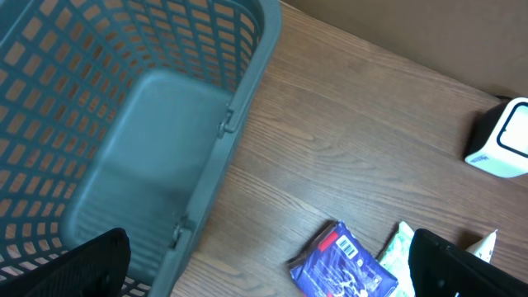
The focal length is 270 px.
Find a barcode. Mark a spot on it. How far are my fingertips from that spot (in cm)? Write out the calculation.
Where the fingertips would meet: at (262, 244), depth: about 9.5 cm
Barcode: at (343, 242), depth: about 42.4 cm
Forward = object depth - fingertip depth = 42.4 - 9.5 = 32.9 cm
Right of the fingertips: about 12.5 cm
Down from the fingertips: about 11.4 cm
Straight-line distance = sqrt(forward^2 + right^2 + down^2) = sqrt(32.9^2 + 12.5^2 + 11.4^2) = 37.0 cm
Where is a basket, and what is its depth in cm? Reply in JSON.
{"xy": [130, 74], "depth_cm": 49.4}
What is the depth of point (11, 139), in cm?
34.0
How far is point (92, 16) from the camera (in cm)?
37.2
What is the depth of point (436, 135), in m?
0.533
